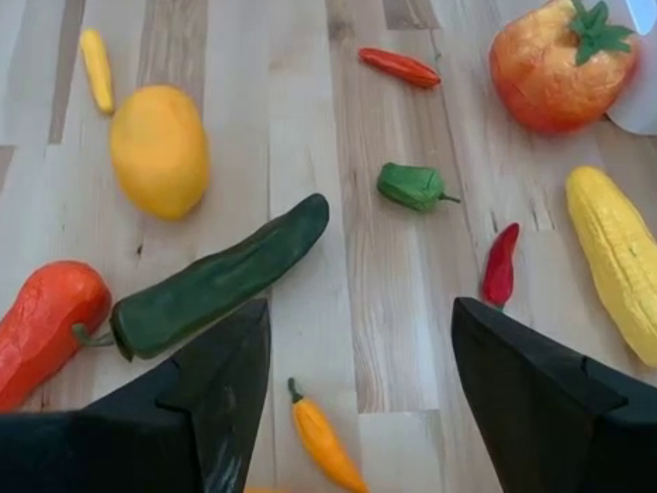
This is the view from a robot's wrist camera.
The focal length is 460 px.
Should the gripper head right in the camera's view if it wants to get sideways closer to the dark cucumber at (222, 273)?
Answer: no
Would a leftward sideways sweep of the gripper, in the camera's view, be the direction that could clip the lemon at (161, 148)?
Answer: yes
If a printed copy of the photo were rotated by 180 degrees twice, where would the dark cucumber at (222, 273) be, left or right?
Answer: left
